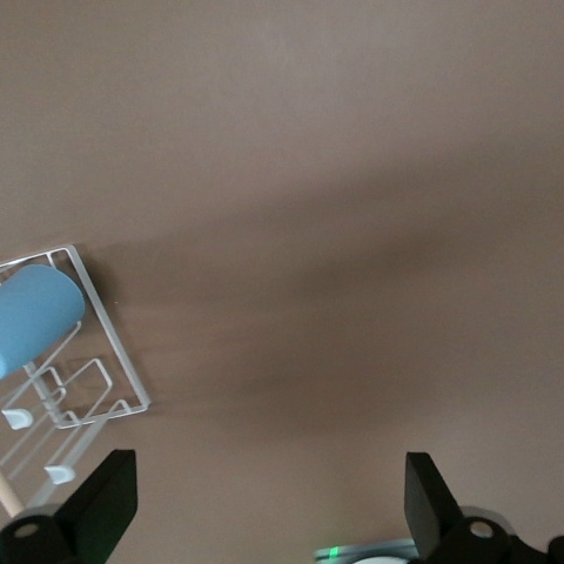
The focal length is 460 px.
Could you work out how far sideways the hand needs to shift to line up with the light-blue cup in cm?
left by 24.4 centimeters
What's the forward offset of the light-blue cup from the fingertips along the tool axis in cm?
approx. 27.0 centimeters
